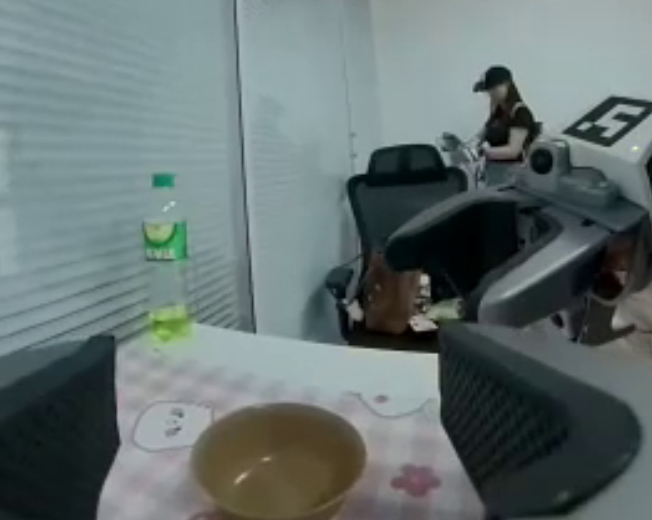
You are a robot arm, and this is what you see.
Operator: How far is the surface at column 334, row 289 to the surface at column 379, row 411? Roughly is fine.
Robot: about 97 cm
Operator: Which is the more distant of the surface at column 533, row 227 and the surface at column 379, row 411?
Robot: the surface at column 379, row 411
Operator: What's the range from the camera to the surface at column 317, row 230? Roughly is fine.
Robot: about 136 cm
